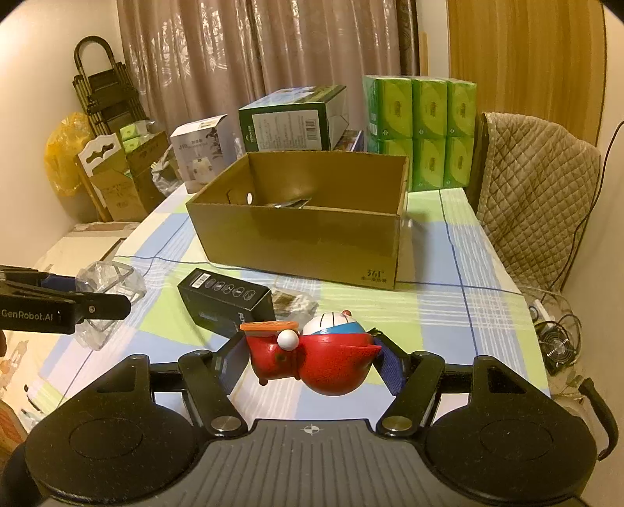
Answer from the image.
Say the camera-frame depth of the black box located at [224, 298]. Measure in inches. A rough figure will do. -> 13
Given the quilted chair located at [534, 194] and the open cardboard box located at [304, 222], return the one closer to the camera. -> open cardboard box
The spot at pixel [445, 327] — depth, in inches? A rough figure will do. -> 14
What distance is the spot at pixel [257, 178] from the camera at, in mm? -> 606
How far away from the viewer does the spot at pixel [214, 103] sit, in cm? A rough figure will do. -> 154
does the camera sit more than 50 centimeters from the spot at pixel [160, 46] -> yes
